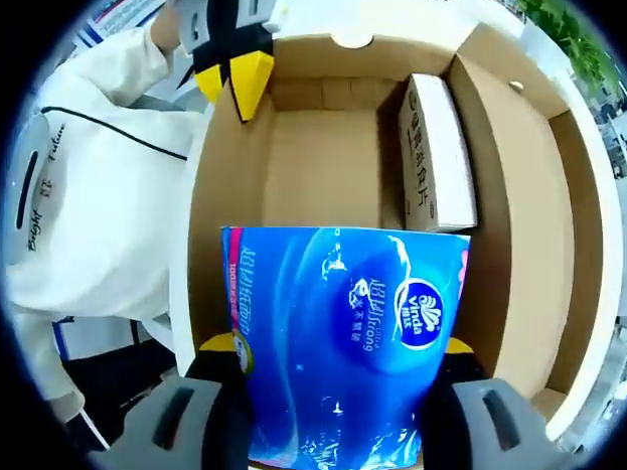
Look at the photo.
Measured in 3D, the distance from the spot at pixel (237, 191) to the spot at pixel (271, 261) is 8.6 centimetres.
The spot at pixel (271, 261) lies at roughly 6.7 centimetres from the camera.
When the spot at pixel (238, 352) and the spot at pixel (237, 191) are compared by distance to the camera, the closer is the spot at pixel (238, 352).
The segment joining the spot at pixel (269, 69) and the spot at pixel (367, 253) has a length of 13.7 centimetres.
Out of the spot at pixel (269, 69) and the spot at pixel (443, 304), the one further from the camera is the spot at pixel (269, 69).
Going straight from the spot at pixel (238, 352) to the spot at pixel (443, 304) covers 7.4 centimetres.
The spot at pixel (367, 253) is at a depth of 6.4 centimetres.
